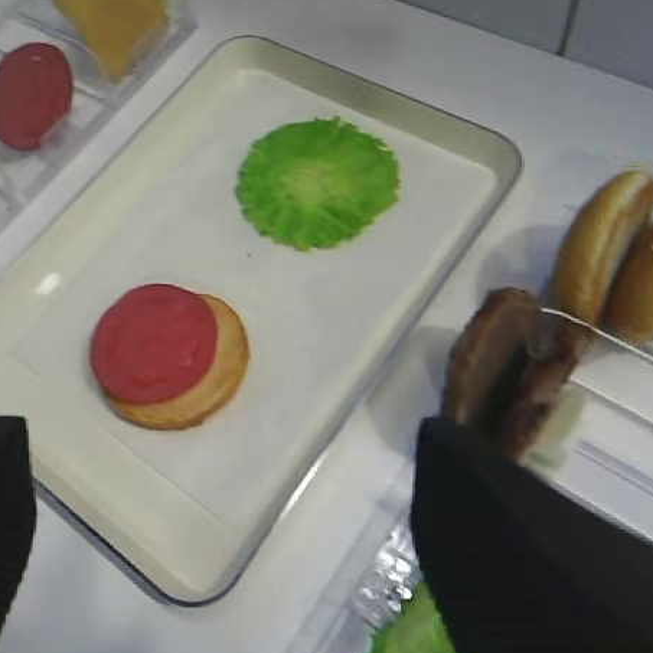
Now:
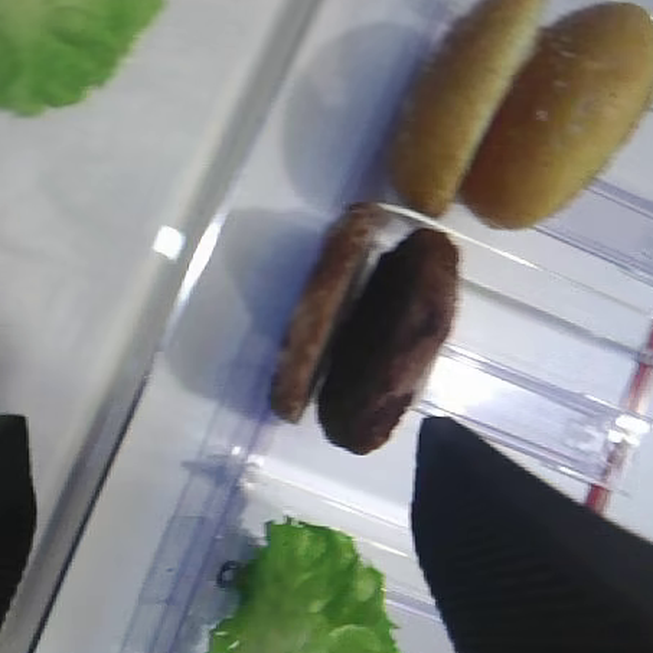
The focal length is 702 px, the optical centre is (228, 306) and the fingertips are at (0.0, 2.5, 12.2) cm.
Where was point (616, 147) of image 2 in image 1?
out of view
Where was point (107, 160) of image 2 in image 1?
[347, 281]
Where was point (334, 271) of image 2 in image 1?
[490, 309]
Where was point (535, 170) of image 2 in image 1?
[651, 282]
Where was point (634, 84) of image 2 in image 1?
out of view
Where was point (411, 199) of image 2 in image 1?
[562, 307]
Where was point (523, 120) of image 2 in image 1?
[643, 252]
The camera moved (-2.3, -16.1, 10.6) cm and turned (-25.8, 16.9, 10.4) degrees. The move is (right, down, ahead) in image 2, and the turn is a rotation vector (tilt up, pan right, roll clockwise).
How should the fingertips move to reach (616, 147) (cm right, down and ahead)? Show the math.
Match in image 1: out of view, so can't triangulate
Depth by eye ≈ 24.3 cm
Right of the camera = (x − centre x) × depth / focal length = (616 − 228) × 24.3 / 702 = 13.4 cm
Down from the camera = (y − centre y) × depth / focal length = (147 − 306) × 24.3 / 702 = -5.5 cm
Offset = (right, down, depth) − fingertips = (13.4, -5.5, 24.3) − (0.0, 2.5, 12.2) = (13.4, -8.0, 12.1) cm
Between the fingers? no
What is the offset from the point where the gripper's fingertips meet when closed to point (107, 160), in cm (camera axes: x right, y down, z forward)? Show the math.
Match in image 1: (347, 281)
Lens distortion: small
Corrected for the turn = (347, 281) rotated by (25.8, -16.9, -10.4) degrees = (98, -69)
Parallax in y = -69 − 160 = -229 px
Pixels from centre = -69 − 306 = -375 px
Depth = (focal length × move down − pixels from centre × move ahead) / parallax = (702 × (-16.1) − (-375) × 10.6) / (-229) = (-11302.2 − (-3975)) / (-229) = -7327.2 / (-229) = 32.0 cm
Right of the camera = (x − centre x) × depth / focal length = (107 − 228) × 32.0 / 702 = -5.5 cm
Down from the camera = (y − centre y) × depth / focal length = (160 − 306) × 32.0 / 702 = -6.7 cm
Offset = (right, down, depth) − fingertips = (-5.5, -6.7, 32.0) − (0.0, 2.5, 12.2) = (-5.5, -9.2, 19.8) cm
Between the fingers? no
